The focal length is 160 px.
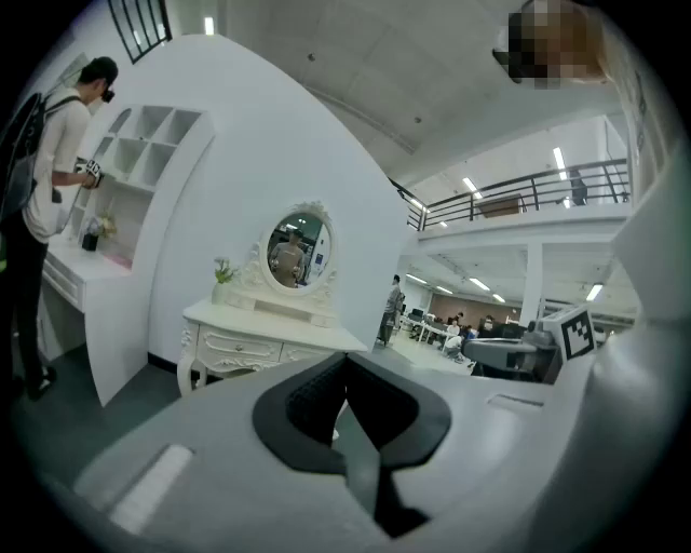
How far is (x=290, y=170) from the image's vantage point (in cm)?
112.7

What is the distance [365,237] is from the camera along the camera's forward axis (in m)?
1.43

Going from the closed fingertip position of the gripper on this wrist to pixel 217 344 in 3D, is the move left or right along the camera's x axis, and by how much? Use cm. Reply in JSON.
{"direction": "left", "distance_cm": 61.1}

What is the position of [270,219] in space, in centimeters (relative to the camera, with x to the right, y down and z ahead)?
(-55.5, -40.4, 109.7)

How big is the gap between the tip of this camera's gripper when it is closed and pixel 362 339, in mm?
1473

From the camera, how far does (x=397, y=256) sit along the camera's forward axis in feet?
5.32

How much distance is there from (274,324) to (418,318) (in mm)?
5822

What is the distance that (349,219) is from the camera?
1350 mm

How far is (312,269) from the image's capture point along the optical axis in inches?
49.97

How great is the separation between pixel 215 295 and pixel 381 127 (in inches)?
223.74

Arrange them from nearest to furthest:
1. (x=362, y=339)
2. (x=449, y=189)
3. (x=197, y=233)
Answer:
(x=197, y=233), (x=362, y=339), (x=449, y=189)

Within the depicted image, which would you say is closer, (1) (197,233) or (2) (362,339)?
(1) (197,233)

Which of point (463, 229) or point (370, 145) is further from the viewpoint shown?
point (370, 145)

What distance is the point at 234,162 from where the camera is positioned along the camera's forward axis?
37.61 inches

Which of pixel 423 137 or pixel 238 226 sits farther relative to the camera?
pixel 423 137

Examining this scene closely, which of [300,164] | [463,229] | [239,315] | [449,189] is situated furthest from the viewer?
[449,189]

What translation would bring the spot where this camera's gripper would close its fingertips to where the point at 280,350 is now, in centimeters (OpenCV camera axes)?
(-34.8, 33.6, 65.1)

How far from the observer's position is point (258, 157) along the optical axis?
1.02 meters

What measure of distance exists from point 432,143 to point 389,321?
5374 millimetres

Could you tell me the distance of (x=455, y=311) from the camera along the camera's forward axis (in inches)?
223.99

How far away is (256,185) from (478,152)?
14.408 ft

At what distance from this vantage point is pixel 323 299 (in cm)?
126.5

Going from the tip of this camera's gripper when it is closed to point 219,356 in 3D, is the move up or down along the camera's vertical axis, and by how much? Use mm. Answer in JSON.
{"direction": "down", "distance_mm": 341}

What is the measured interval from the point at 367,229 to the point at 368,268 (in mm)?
353

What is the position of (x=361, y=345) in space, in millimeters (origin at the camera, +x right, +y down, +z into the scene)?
(96, 456, 1006)

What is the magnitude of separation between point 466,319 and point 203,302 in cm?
741.0

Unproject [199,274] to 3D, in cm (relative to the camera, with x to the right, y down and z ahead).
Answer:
(-103.7, 0.0, 92.1)
